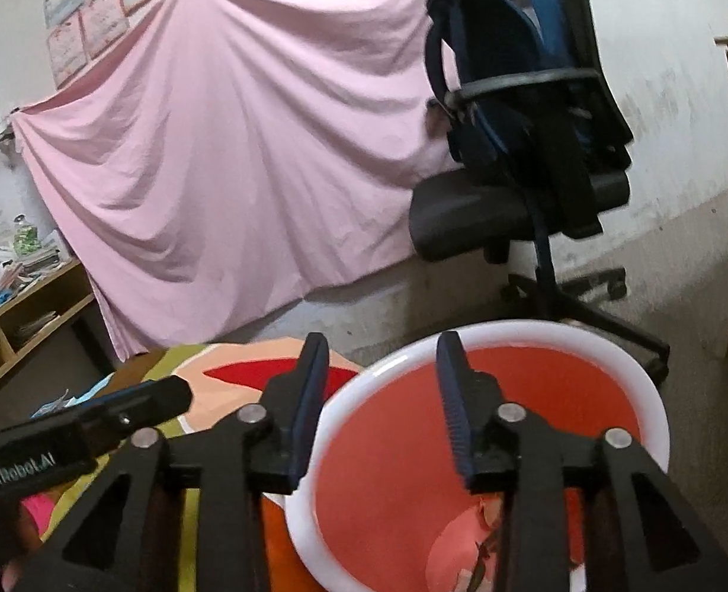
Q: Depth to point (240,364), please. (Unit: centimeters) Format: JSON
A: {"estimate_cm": 35.9}
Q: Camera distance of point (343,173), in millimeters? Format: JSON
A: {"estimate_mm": 1004}
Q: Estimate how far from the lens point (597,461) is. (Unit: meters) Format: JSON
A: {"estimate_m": 0.066}
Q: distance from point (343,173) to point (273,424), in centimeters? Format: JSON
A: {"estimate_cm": 100.5}
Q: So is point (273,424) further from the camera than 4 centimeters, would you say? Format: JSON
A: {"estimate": true}
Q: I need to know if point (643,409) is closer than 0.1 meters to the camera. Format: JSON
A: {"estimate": false}
